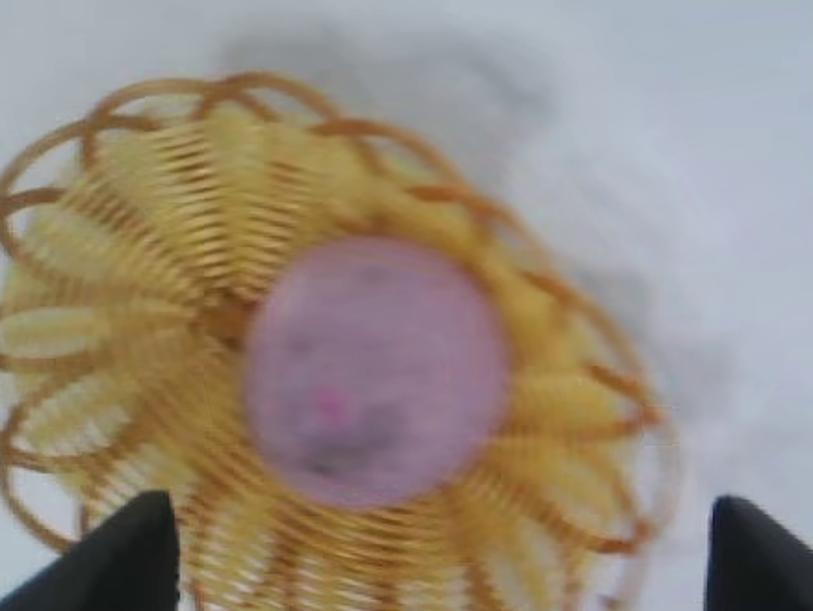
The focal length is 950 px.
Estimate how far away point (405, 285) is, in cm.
24.7
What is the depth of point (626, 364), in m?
0.270
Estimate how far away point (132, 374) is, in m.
0.262
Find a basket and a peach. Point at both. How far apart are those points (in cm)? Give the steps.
Basket: at (71, 338), depth: about 25.9 cm
Peach: at (377, 372), depth: about 24.2 cm
Gap in the image plane: about 8.4 cm
Depth gap = 25.9 - 24.2 = 1.7 cm
Total distance = sqrt(gap in the image plane^2 + depth gap^2) = sqrt(8.4^2 + 1.7^2) = 8.6 cm
